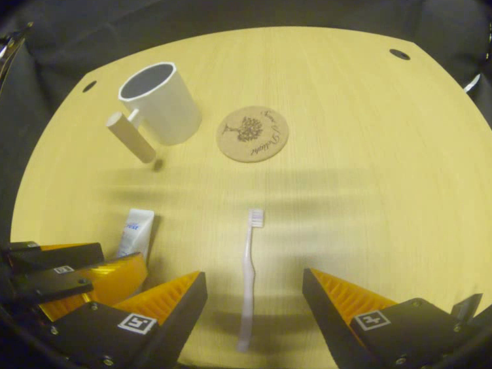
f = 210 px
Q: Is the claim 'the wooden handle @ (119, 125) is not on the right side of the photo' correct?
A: yes
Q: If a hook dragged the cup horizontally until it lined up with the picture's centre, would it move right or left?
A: right
